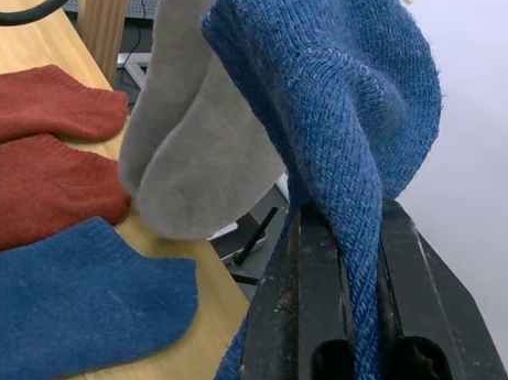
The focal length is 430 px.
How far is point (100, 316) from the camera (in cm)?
23.1
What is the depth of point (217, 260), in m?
0.296
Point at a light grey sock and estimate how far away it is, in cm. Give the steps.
Location: (181, 53)
Edge pixels: (151, 61), (204, 77)
Span in the image = sqrt((204 - 151)^2 + (77 - 61)^2) = 55 px
True span: about 3.0 cm
Depth = focal length * true span / span in the image = 430 * 3.0 / 55 = 23.5 cm
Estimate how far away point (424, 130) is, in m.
0.116
